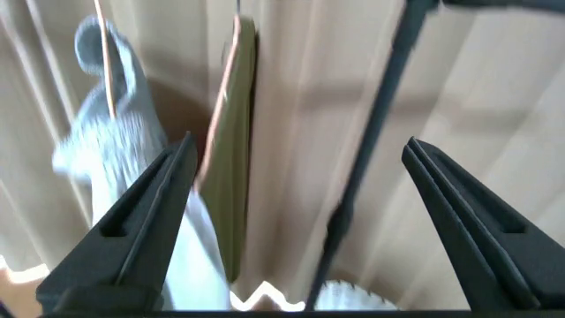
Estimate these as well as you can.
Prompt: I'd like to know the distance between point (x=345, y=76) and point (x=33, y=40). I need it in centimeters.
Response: ~58.3 centimeters

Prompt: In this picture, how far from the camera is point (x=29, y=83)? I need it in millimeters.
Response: ~549 millimeters

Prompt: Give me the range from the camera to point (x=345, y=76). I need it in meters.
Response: ~0.571 meters

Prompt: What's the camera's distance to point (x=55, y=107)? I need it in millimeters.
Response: ~601 millimeters

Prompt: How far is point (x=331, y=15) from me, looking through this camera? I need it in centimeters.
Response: ~49.7 centimeters

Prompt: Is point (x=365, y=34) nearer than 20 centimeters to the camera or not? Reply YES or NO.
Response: NO

